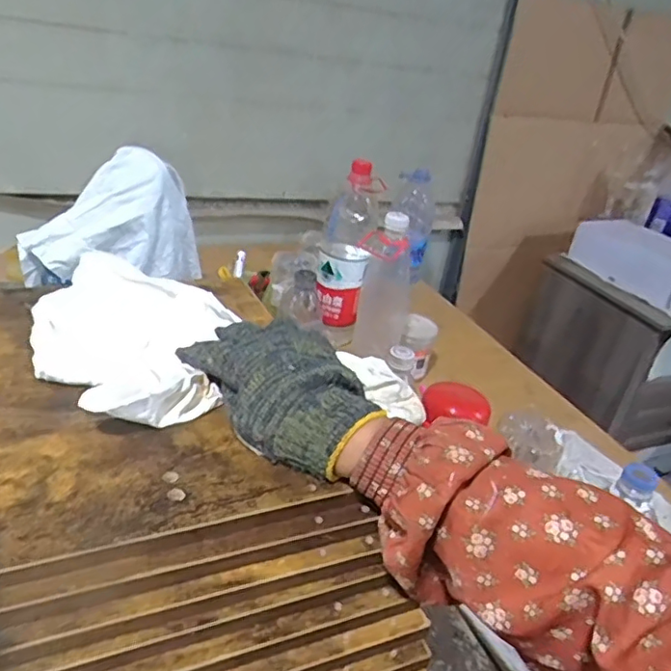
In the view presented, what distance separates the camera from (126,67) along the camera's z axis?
111.5 centimetres

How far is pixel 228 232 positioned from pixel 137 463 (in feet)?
3.61

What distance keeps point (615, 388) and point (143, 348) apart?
1.20 meters

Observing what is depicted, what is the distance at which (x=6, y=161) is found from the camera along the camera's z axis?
1.09 meters

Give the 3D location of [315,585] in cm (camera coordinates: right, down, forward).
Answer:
(-1.2, 14.7, 34.8)

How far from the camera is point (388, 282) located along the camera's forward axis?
0.84 m

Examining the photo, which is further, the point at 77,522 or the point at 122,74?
the point at 122,74

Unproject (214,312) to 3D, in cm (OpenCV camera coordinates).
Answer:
(-10.0, -1.9, 48.9)

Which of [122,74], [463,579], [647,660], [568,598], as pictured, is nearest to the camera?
[647,660]

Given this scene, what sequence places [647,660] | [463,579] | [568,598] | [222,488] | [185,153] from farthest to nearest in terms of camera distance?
[185,153] > [222,488] > [463,579] > [568,598] > [647,660]

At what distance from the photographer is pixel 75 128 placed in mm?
1148

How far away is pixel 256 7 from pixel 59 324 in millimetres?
945

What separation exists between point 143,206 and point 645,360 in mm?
1066

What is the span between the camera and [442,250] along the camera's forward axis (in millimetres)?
1569

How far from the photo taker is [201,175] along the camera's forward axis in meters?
1.32

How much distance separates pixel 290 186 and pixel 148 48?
39.2 cm

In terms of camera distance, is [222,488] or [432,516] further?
[222,488]

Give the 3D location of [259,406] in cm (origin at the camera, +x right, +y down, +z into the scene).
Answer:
(-4.7, 4.4, 36.5)

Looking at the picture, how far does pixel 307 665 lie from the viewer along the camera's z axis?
1.083 feet

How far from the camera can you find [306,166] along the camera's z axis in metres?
1.30

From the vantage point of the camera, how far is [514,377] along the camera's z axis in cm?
100.7

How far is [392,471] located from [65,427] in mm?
212
